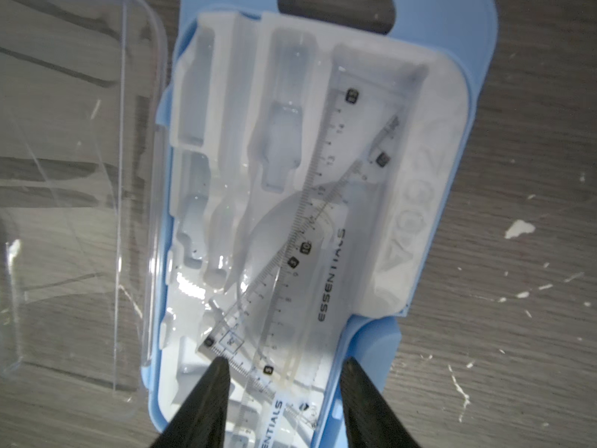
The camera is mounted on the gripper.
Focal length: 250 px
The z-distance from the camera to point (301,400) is 0.108 m.
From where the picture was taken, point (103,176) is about 0.112 m away.
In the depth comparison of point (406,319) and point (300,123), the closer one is point (300,123).
